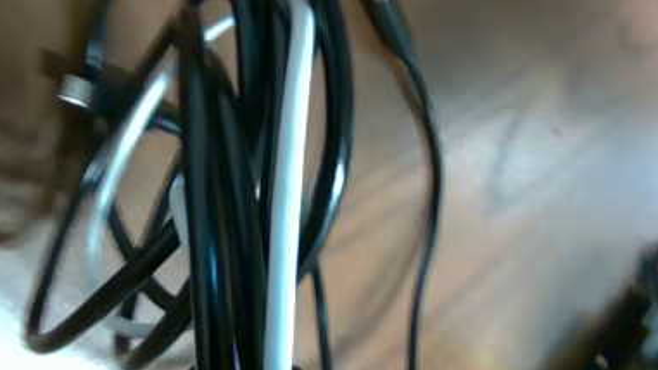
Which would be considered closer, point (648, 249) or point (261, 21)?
point (261, 21)

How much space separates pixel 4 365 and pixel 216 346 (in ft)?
0.361

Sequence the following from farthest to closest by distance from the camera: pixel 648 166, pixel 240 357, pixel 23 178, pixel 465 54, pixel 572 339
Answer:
pixel 648 166, pixel 572 339, pixel 465 54, pixel 23 178, pixel 240 357

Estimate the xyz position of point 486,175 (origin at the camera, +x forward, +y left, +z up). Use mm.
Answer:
(307, -80, 5)

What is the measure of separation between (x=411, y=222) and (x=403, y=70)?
0.069 metres

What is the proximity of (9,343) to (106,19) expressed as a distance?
0.312ft

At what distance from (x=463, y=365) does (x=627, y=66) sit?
0.243 m

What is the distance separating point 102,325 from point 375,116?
0.450ft

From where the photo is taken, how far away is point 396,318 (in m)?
0.267

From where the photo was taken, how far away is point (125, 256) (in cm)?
16.1

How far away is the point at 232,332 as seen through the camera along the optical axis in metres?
0.070

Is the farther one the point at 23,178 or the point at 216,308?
the point at 23,178

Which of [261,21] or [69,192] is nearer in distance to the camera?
[261,21]

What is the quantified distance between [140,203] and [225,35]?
5.9 centimetres

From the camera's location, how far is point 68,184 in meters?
0.152

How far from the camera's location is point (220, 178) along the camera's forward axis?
0.240 ft

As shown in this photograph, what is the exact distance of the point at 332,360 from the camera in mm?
239

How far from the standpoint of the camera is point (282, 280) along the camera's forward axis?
0.072 m

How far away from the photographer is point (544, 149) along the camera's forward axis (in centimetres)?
34.7

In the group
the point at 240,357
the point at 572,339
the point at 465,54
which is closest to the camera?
the point at 240,357

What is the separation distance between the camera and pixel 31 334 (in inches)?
5.70

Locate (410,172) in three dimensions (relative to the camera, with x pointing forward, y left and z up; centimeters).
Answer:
(26.1, -3.5, 0.6)

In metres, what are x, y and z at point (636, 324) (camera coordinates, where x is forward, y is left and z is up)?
(0.449, -0.226, -0.104)
